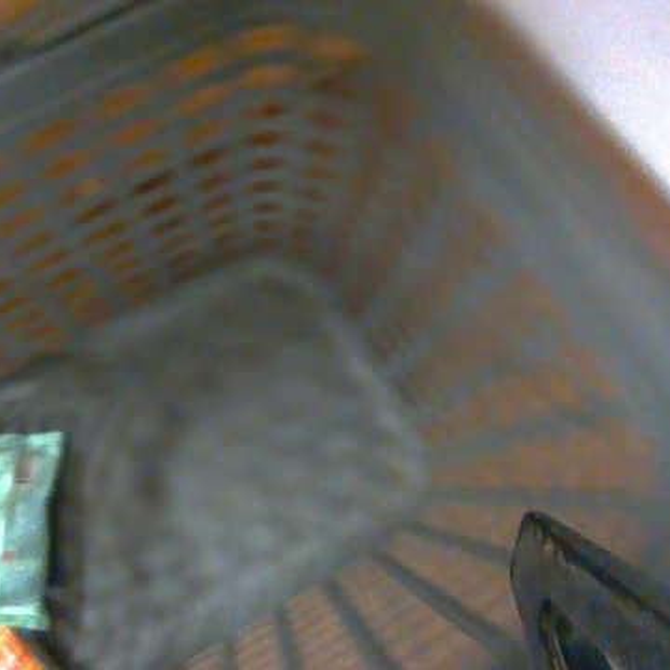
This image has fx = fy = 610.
Hey, is the grey basket near column 255, row 196 within 0.5 m of your fingertips right now? Answer in JSON.
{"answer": true}
Is the pale green packet near column 2, row 466 to the gripper's left or to its right? Answer in JSON.
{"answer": "left"}
how much further does the gripper need to advance to be level with the pale green packet near column 2, row 466
I need it in m. Answer in JSON.
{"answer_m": 0.272}
